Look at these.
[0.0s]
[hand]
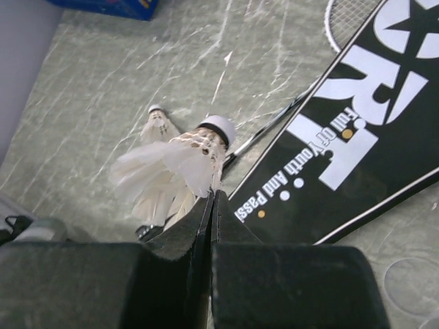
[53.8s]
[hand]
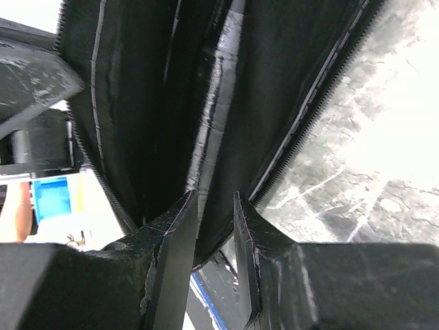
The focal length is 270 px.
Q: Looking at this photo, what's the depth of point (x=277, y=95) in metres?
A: Close to 0.160 metres.
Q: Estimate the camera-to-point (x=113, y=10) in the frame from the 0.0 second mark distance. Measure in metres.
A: The depth is 0.566 metres.
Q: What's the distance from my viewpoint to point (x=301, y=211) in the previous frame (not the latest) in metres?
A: Around 0.339 metres.
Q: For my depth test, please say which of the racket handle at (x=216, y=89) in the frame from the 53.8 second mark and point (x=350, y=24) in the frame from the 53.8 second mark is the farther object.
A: That's the racket handle at (x=216, y=89) in the frame from the 53.8 second mark.
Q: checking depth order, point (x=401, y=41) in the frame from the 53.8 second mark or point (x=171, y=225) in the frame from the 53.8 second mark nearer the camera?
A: Looks like point (x=171, y=225) in the frame from the 53.8 second mark.
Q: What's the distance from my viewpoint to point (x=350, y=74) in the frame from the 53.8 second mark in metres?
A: About 0.135 metres from the camera.
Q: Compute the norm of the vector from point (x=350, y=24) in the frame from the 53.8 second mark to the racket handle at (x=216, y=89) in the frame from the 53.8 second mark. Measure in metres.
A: Around 0.082 metres.
